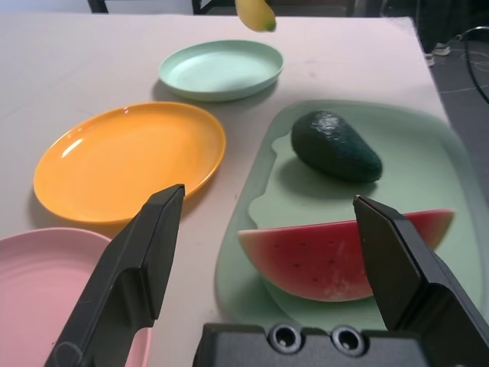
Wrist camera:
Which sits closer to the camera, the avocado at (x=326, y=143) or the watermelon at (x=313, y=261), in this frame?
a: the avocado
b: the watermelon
b: the watermelon

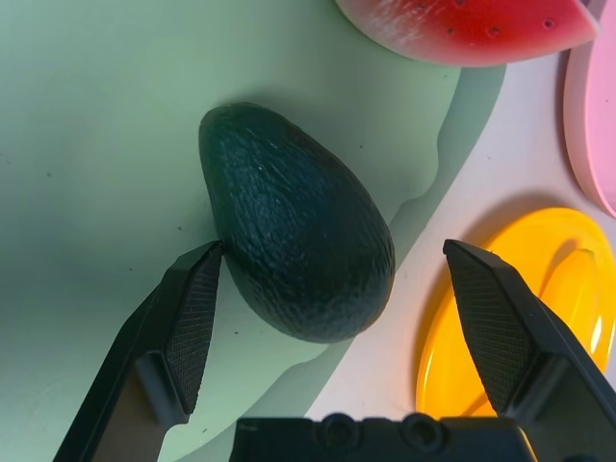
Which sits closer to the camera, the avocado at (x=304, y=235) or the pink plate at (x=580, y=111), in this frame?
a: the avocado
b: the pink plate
a: the avocado

